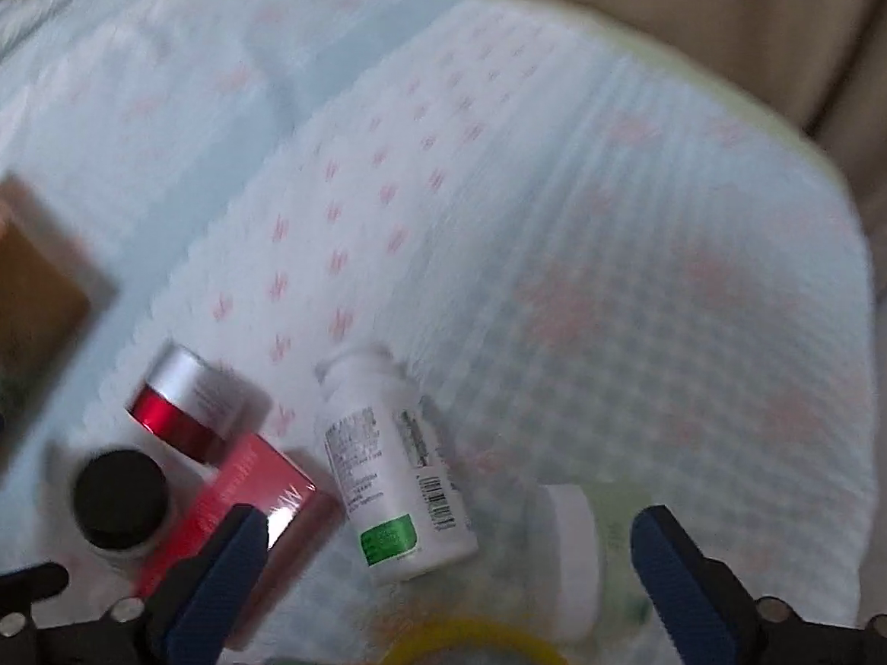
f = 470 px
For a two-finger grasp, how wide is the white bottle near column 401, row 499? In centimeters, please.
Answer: About 5.2 cm, judging by the image.
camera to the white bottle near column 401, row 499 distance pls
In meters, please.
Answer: It's roughly 0.198 m from the lens.
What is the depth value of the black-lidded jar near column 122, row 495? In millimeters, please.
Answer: The depth is 151 mm.
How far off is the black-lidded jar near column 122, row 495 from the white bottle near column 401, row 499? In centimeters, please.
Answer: It comes to 12.1 cm.
